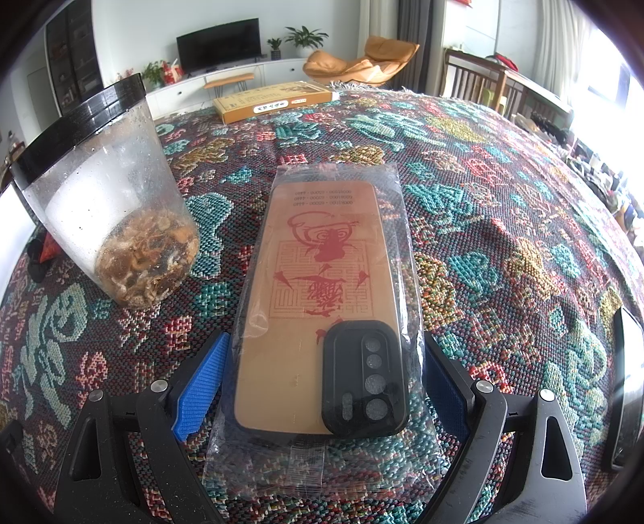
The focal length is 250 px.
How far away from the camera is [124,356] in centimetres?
10.3

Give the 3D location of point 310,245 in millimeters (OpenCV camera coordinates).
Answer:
(-5, -8, 121)

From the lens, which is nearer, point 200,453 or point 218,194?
point 200,453

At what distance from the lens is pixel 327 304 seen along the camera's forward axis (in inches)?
3.97

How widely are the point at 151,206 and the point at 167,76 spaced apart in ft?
9.382

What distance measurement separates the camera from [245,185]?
193 millimetres

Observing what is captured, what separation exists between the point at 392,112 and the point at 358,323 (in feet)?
1.162

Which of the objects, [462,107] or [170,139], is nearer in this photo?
[170,139]

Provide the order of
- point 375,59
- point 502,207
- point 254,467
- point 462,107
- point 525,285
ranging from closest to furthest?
point 254,467 < point 525,285 < point 502,207 < point 462,107 < point 375,59

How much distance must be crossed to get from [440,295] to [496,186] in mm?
172

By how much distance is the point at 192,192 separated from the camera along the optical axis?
0.192 meters

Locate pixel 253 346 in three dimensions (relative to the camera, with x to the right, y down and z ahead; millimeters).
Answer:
(-27, 33, 91)

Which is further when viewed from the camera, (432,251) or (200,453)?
(432,251)

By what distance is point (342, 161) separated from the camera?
216 mm

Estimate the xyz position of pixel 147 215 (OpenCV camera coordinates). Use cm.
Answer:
(-8.6, -2.4, 10.0)

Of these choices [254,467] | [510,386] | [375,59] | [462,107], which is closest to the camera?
[254,467]

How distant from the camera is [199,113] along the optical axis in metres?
0.363

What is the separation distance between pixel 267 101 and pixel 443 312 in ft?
1.164

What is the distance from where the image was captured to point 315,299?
0.337 ft

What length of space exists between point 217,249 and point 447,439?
167 millimetres

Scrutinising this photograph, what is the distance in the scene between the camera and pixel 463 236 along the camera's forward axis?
15.8cm

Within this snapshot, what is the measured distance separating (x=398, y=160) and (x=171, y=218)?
203 mm

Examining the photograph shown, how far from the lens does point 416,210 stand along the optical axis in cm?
17.2
